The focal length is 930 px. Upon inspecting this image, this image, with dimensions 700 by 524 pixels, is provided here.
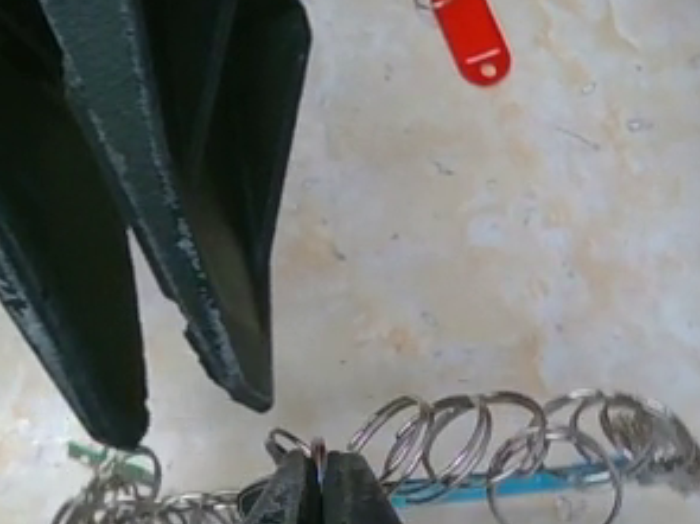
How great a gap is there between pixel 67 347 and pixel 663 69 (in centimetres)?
30.7

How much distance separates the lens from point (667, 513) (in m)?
0.34

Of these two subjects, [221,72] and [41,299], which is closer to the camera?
[41,299]

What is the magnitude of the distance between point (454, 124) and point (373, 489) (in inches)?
10.54

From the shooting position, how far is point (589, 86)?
1.250ft

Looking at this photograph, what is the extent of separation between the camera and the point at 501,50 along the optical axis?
383 mm

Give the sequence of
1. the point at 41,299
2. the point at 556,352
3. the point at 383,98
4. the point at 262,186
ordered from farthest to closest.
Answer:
the point at 383,98 → the point at 556,352 → the point at 262,186 → the point at 41,299

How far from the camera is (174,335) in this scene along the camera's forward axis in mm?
351

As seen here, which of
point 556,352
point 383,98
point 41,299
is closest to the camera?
point 41,299

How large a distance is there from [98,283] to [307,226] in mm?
206

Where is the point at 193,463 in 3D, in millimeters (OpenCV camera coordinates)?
(-58, 74, 337)

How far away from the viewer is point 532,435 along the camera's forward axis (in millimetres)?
342

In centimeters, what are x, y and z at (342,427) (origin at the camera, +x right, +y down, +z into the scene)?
(-0.3, 6.2, 34.2)

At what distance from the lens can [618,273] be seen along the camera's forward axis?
36.0cm

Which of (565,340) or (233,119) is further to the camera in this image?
(565,340)

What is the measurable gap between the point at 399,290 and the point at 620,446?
0.10 meters

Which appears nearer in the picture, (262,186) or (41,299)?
(41,299)

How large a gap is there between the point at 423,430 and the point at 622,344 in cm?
8.3

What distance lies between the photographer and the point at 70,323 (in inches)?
5.76

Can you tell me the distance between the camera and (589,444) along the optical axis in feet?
1.12

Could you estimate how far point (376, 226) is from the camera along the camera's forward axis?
36.3cm

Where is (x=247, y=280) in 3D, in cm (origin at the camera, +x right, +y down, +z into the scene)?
(-1.7, 0.3, 15.7)

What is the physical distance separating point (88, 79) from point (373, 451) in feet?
0.76
